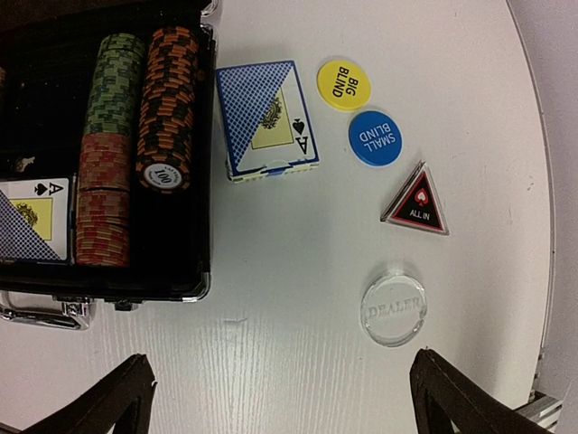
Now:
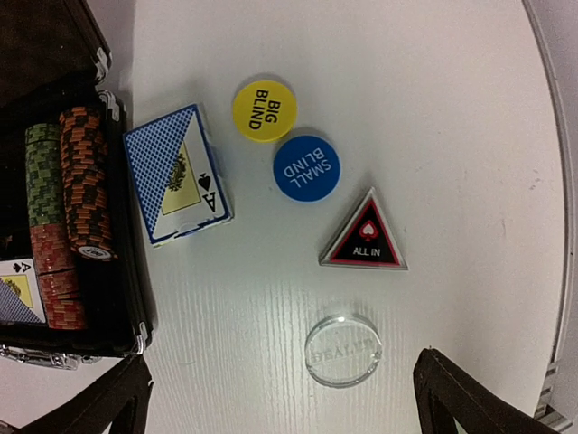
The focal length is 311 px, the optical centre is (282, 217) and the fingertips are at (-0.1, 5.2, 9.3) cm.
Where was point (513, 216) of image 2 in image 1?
[516, 209]
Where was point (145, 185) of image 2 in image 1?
[236, 119]
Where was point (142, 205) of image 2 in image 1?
[229, 137]
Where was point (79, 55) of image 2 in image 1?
out of view
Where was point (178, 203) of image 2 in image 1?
[270, 140]
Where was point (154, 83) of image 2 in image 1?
[242, 40]
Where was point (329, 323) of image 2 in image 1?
[385, 278]
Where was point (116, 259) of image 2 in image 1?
[184, 190]
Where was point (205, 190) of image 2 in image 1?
[298, 134]
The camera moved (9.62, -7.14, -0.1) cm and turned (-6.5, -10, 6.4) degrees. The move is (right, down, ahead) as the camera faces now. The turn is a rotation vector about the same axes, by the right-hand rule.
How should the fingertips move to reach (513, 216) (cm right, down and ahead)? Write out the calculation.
In image 1: (516, 209)
Lens distortion: too large to triangulate
Estimated depth ~ 23.1 cm
Right of the camera ~ 21.2 cm
Down from the camera ~ -0.1 cm
Offset = (right, down, depth) - fingertips = (21.2, -0.1, 23.1) - (-0.1, 5.2, 9.3) = (21.3, -5.3, 13.8) cm
Between the fingers? no
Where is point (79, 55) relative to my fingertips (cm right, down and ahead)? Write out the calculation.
In image 1: out of view, so can't triangulate
Estimated depth ~ 18.1 cm
Right of the camera ~ -15.5 cm
Down from the camera ~ -12.4 cm
Offset = (right, down, depth) - fingertips = (-15.5, -12.4, 18.1) - (-0.1, 5.2, 9.3) = (-15.4, -17.6, 8.8) cm
Between the fingers? no
